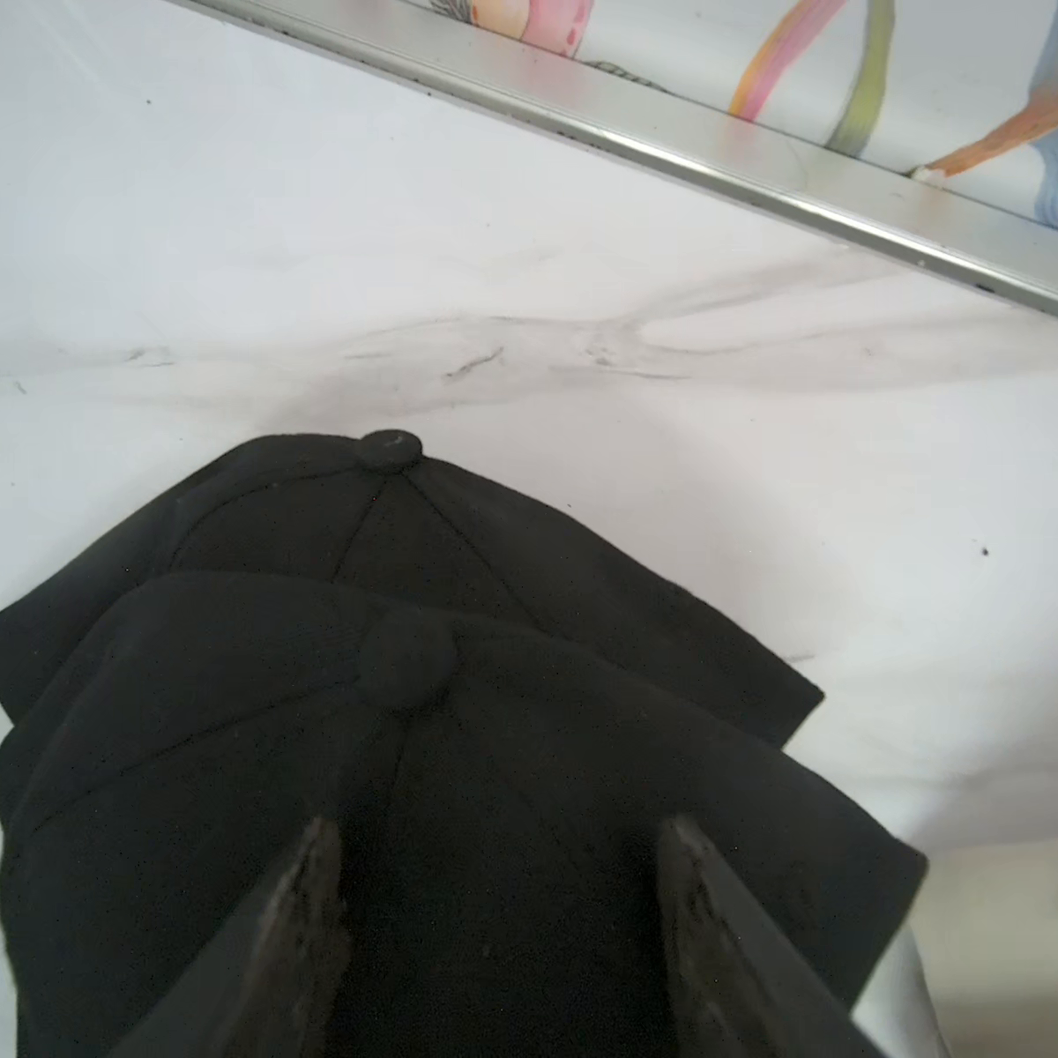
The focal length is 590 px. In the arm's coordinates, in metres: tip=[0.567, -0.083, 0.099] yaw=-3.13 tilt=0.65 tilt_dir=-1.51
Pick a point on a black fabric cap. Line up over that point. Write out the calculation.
Black fabric cap: at (369, 516)
Where the gripper would land: (512, 748)
Offset right in the image ≈ -0.028 m
Offset up in the image ≈ 0.055 m
Image right, in the arm's axes = (cos(yaw), sin(yaw)) = (cos(-3.13), sin(-3.13)) = (-1.000, -0.012)
Image up, in the arm's axes = (-sin(yaw), cos(yaw)) = (0.012, -1.000)
Move = offset right * image right + offset up * image up = -0.028 * (-1.000, -0.012) + 0.055 * (0.012, -1.000) = (0.029, -0.055) m
New position = tip + move = (0.567, -0.083) + (0.029, -0.055) = (0.596, -0.138) m
Length of the move = sqrt(0.029^2 + (-0.055)^2) = 0.062 m
Lined up before moving (within 0.02 m)? 0.062 >= 0.02, so no
